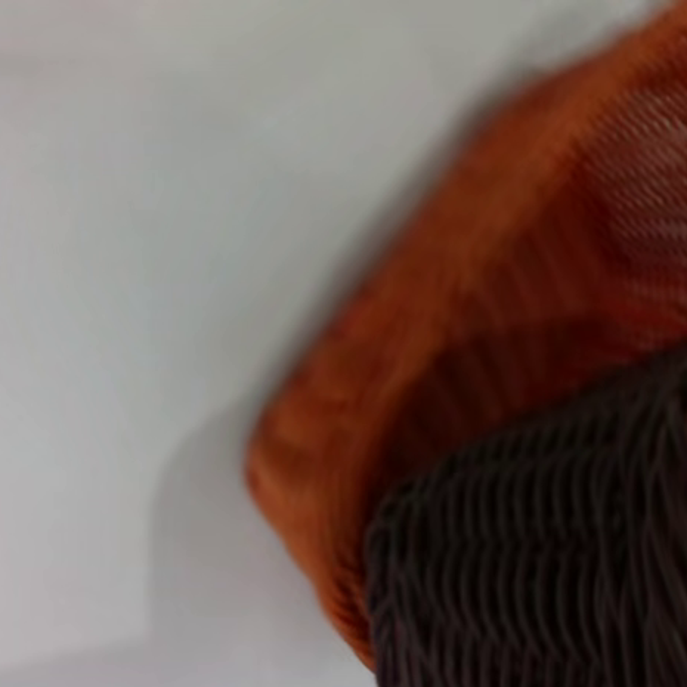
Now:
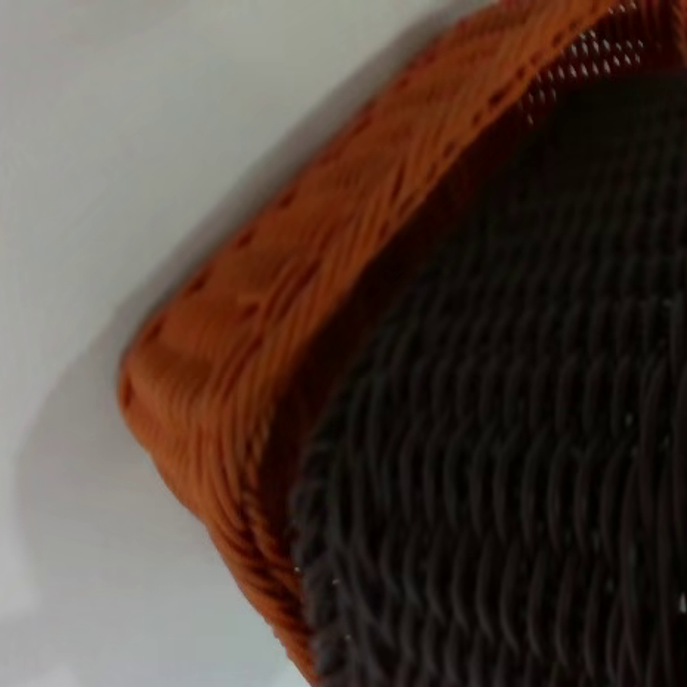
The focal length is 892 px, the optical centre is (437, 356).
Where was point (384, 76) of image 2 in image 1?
[455, 150]
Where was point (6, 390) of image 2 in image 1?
[154, 473]
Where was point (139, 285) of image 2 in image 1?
[254, 370]
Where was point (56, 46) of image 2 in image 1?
[164, 187]
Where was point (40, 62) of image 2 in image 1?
[152, 203]
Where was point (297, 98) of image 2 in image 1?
[375, 186]
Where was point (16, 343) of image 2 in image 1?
[158, 433]
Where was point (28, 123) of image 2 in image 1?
[148, 253]
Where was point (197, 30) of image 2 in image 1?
[280, 149]
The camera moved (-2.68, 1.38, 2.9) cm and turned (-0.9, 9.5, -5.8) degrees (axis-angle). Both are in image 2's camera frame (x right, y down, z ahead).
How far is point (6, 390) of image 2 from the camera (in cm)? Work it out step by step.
In image 1: (154, 473)
Lens distortion: small
With the camera's turn undone = (154, 473) rotated by (0.9, -9.5, 5.8) degrees = (-29, 428)
Disparity in y = 428 - 390 = 38 px
Pixels from centre = 428 - 356 = 72 px
Depth = (focal length × move down - pixels from centre × move ahead) / disparity = (892 × 1.38 - 72 × 2.9) / 38 = (1230.96 - 208.8) / 38 = 1022.16 / 38 = 26.9 cm
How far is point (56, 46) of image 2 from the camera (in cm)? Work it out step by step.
In image 1: (164, 187)
Lens distortion: small
With the camera's turn undone = (164, 187) rotated by (0.9, -9.5, 5.8) degrees = (12, 124)
Disparity in y = 124 - 46 = 78 px
Pixels from centre = 124 - 356 = -232 px
Depth = (focal length × move down - pixels from centre × move ahead) / disparity = (892 × 1.38 - (-232) × 2.9) / 78 = (1230.96 - (-672.8)) / 78 = 1903.76 / 78 = 24.4 cm
